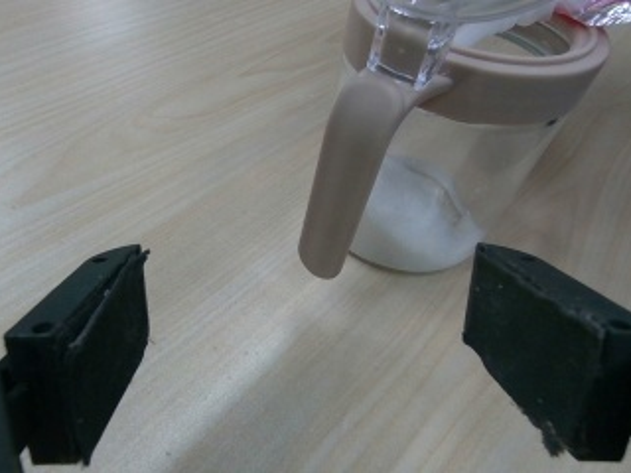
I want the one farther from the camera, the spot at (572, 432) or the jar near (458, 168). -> The jar near (458, 168).
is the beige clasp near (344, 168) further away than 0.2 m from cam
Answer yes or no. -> No.
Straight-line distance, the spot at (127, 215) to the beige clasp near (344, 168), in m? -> Around 0.111 m.
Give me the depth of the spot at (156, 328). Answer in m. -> Around 0.151 m.
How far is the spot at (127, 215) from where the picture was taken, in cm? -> Around 18.3 cm.
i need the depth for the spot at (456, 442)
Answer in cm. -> Around 14.3 cm.
